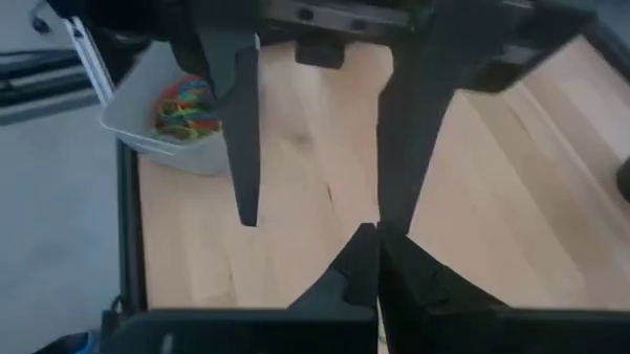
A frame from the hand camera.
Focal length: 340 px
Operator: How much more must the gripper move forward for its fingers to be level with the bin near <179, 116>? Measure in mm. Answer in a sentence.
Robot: The bin near <179, 116> lies ahead of the gripper tips, along the gripper axis, by 349 millimeters.
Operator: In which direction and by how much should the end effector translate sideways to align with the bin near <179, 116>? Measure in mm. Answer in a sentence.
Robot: To line the gripper up with the bin near <179, 116>, it needs to move 214 millimeters left.
